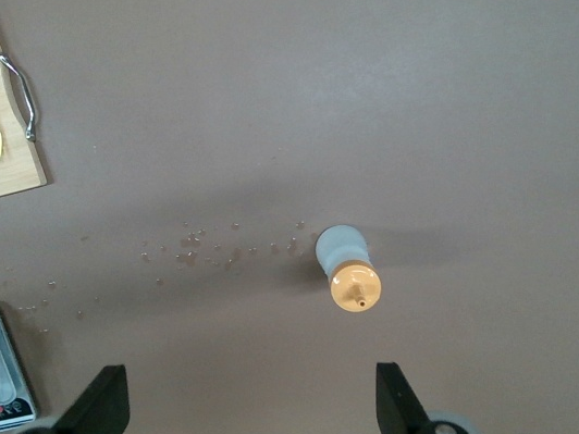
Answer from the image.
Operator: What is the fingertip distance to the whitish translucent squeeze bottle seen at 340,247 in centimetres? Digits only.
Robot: 37.9
